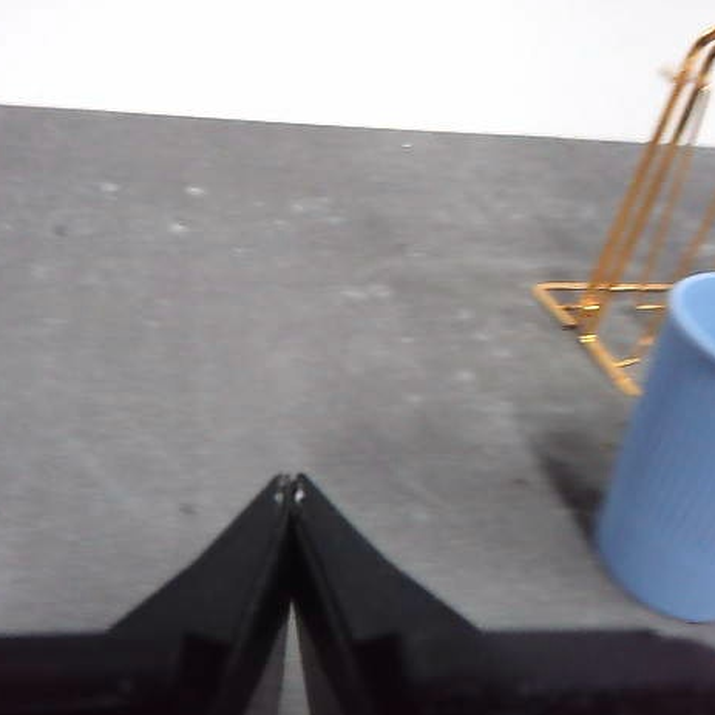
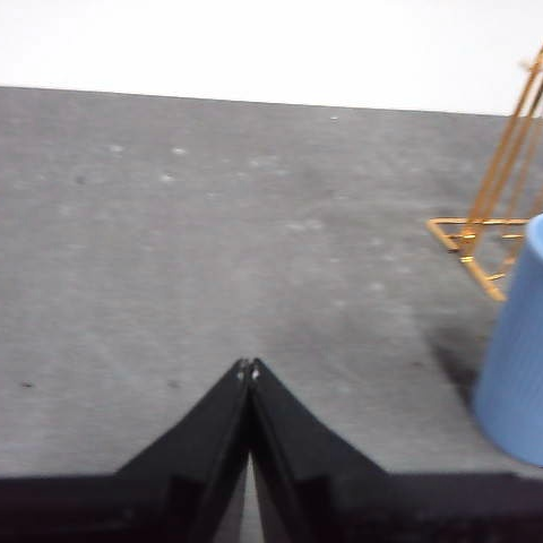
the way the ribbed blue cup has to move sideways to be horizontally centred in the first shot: left.
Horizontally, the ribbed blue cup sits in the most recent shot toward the right.
